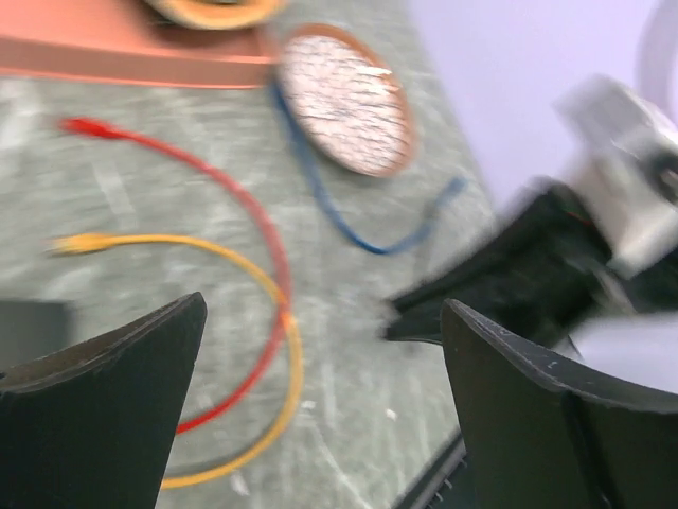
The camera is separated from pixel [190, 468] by 30 centimetres.
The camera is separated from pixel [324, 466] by 37 centimetres.
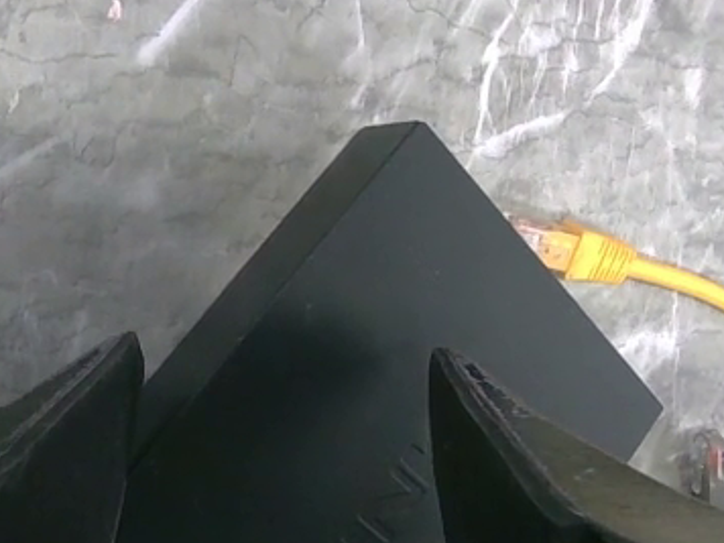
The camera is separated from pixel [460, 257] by 16 centimetres.
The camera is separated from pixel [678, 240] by 23 centimetres.
